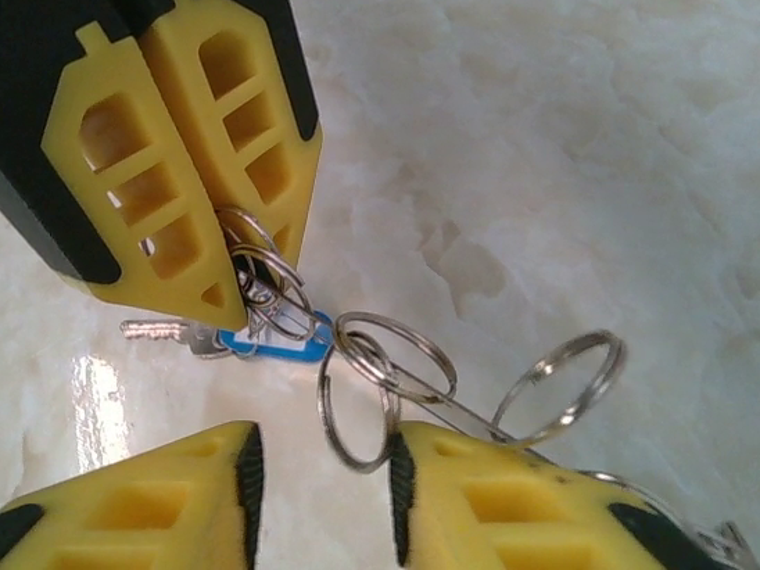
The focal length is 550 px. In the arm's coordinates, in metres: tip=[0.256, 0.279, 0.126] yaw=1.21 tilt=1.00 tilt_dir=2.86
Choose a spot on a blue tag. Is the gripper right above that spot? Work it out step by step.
Blue tag: at (271, 344)
Where the gripper would land: (366, 511)
Gap right in the picture ~ -0.035 m
Gap up in the picture ~ 0.062 m
Picture right, in the arm's axes = (cos(yaw), sin(yaw)) = (cos(1.21), sin(1.21)) = (0.353, 0.936)
Picture up, in the arm's axes = (-sin(yaw), cos(yaw)) = (-0.936, 0.353)
Move = gap right * picture right + gap up * picture up = -0.035 * (0.353, 0.936) + 0.062 * (-0.936, 0.353) = (-0.070, -0.011) m
Target = tip + move = (0.256, 0.279) + (-0.070, -0.011) = (0.186, 0.268) m
Distance to move = sqrt((-0.070)**2 + (-0.011)**2) = 0.071 m
Lined up (within 0.02 m)? 0.071 >= 0.02, so no
